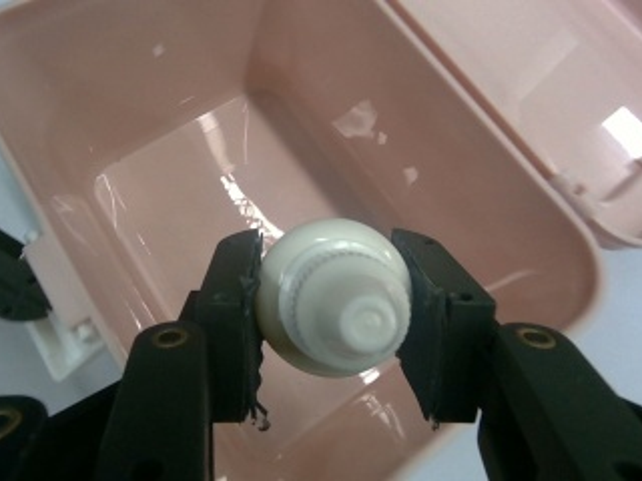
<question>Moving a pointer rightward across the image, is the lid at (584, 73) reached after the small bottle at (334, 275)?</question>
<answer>yes</answer>
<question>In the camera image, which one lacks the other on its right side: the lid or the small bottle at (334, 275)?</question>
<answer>the lid</answer>
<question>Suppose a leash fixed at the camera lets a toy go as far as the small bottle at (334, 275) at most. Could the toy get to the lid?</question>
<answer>no</answer>
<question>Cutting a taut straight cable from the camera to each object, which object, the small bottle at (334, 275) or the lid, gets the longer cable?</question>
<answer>the lid</answer>
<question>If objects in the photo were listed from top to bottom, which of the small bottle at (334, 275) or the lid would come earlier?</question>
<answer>the lid</answer>
